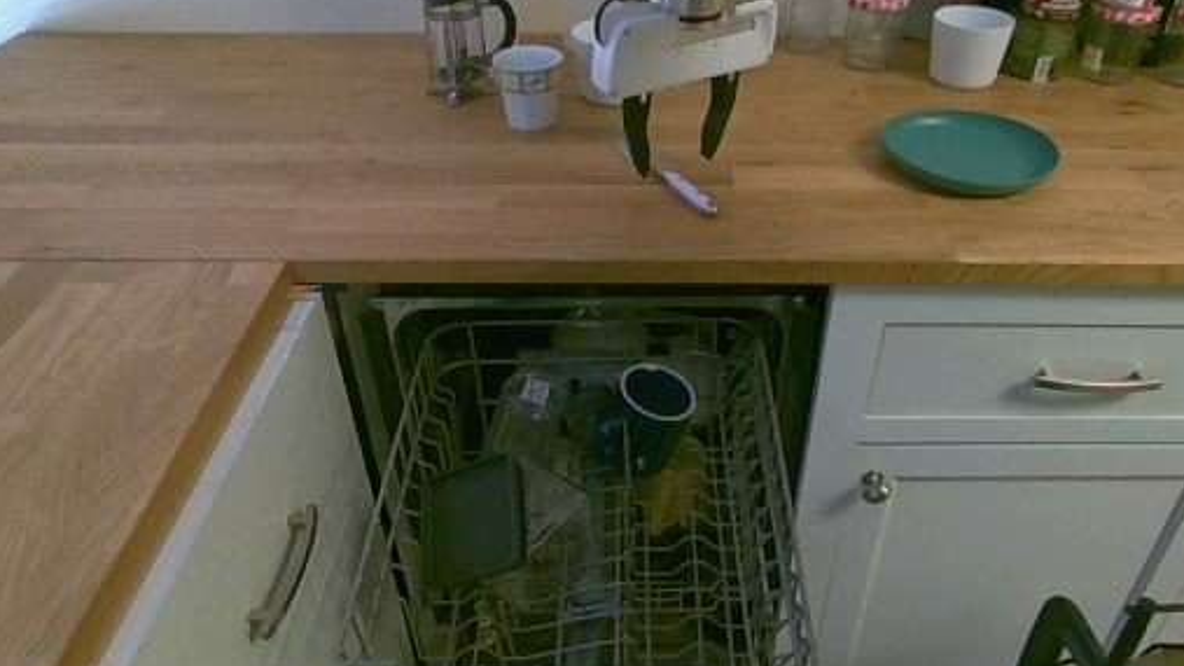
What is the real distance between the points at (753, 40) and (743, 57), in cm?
1.8
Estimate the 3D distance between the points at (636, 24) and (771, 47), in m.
0.171
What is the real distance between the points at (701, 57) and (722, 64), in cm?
2.9
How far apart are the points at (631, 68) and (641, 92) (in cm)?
3.4
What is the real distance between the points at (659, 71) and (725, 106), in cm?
10.8
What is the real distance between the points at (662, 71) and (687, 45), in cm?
3.4
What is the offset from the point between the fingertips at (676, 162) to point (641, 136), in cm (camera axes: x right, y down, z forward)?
-3.8, -1.3, -6.0
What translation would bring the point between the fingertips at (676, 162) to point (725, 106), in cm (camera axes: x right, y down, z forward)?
4.9, -5.3, -2.3
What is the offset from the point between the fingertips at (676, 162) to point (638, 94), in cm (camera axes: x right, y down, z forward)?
-4.1, -4.6, -9.2
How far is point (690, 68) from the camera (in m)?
0.900
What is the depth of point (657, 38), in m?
0.862
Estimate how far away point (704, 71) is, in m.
0.911
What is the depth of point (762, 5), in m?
0.892
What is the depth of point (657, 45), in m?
0.867
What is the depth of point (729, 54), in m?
0.917
